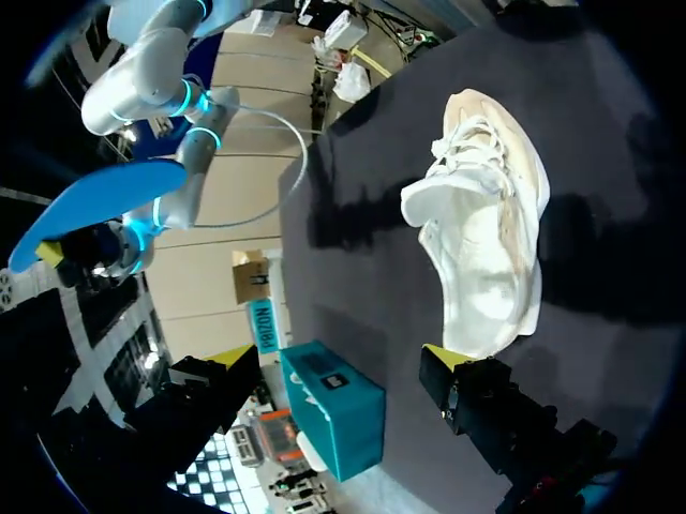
Measured from the camera, the point at (463, 153) is 6.5 inches away.
From the camera's viewpoint, the closer of the point at (301, 313) and the point at (482, 209) is the point at (482, 209).
Of the point at (353, 237) and the point at (228, 271), the one farther from the camera is the point at (228, 271).
A string stretched from the point at (301, 313) to the point at (353, 237) would measure 18.5 inches.
The distance between the camera and the point at (527, 210) comes out to 5.7 inches.
